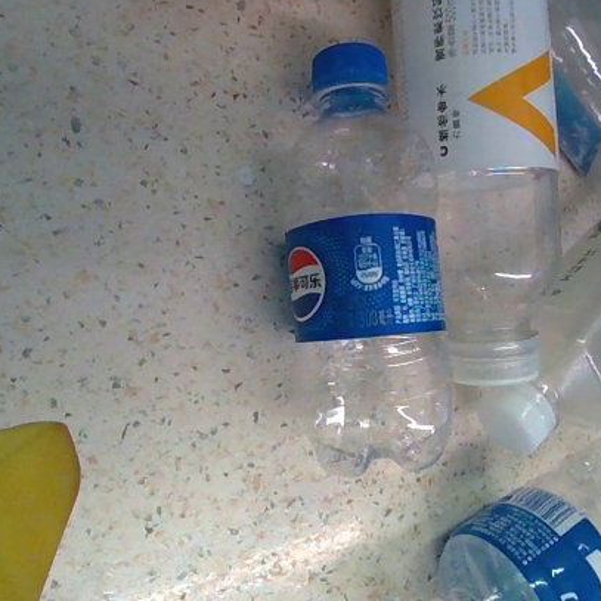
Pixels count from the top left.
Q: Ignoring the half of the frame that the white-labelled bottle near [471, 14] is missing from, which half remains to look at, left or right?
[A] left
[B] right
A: [B]
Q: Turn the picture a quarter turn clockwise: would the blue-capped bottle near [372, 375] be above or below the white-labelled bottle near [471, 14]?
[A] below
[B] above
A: [B]
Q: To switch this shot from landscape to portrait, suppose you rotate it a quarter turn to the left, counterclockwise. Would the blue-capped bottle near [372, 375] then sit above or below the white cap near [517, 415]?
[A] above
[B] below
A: [B]
